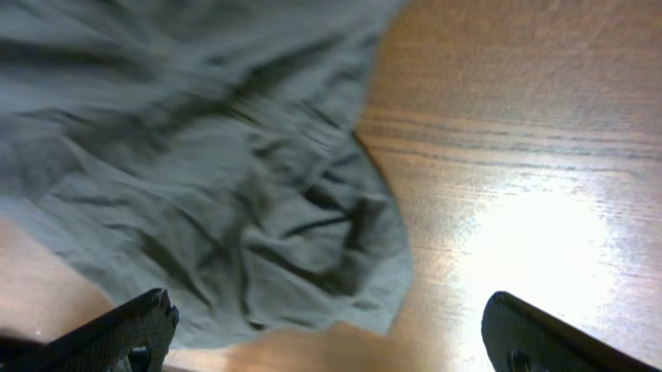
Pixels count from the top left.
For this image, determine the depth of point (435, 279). Measured from the camera, point (435, 279) is 260 mm away.
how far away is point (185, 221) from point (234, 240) Straight-line distance, point (234, 240) to point (185, 221): 45 mm.
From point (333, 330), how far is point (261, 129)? Taking depth into account, point (333, 330) and point (261, 129) are 197 mm apart.
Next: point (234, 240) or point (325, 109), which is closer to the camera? Of point (234, 240) and point (325, 109), the lower depth value goes to point (325, 109).
